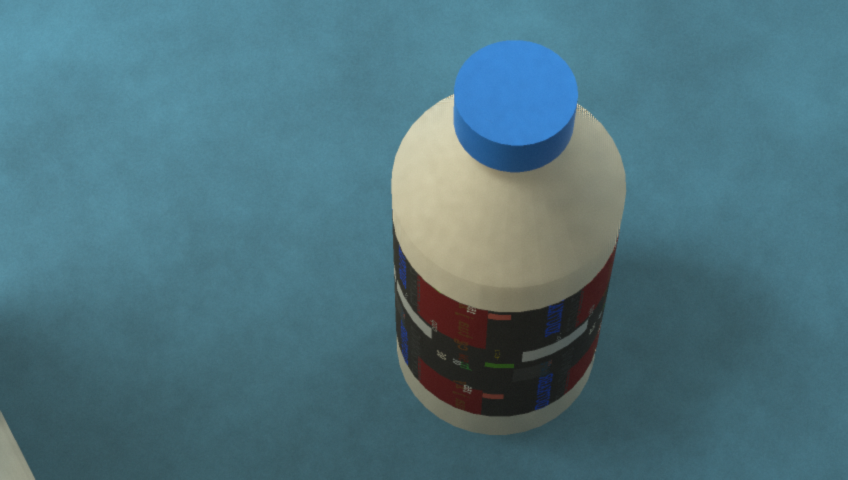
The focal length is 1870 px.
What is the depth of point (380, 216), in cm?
60.3
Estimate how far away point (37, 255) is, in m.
0.597
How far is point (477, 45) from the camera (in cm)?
63.3
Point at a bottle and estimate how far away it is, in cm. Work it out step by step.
Pixel: (504, 242)
Edges: (393, 237), (617, 237)
Size in the image = 617 − 393 = 224 px
Physical size ≈ 6.0 cm
Distance = focal length × physical size ÷ size in the image = 1870 × 6.0 ÷ 224 = 50.1 cm
